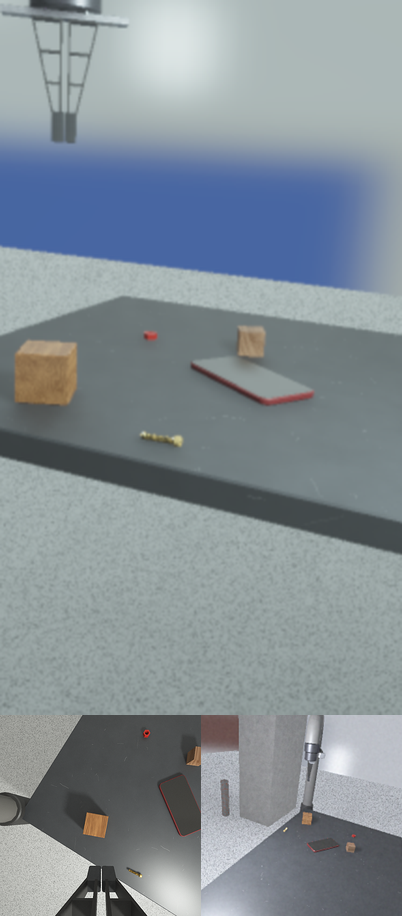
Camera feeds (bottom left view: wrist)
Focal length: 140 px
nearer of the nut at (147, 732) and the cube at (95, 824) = The cube
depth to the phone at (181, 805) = 37 centimetres
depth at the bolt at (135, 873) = 37 centimetres
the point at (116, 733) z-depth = 38 centimetres
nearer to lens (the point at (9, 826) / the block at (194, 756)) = The block at (194, 756)
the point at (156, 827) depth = 38 centimetres
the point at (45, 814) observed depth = 38 centimetres
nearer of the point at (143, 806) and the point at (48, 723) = The point at (143, 806)
